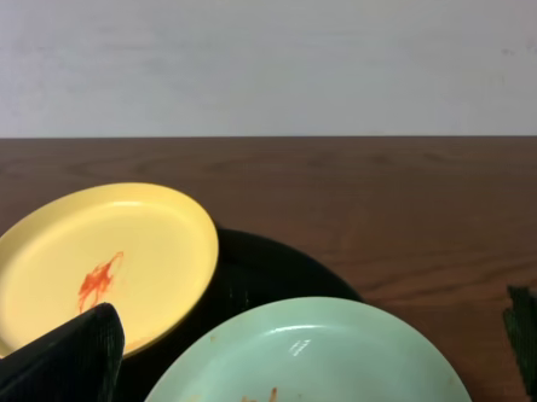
Looking at the image, is the yellow plate @ (96, 263) situated on the gripper's left or right?
A. left
B. right
A. left
fingertips to the yellow plate @ (96, 263), forward component along the approach axis only?
A. 199 millimeters
B. 379 millimeters
C. 105 millimeters
A. 199 millimeters
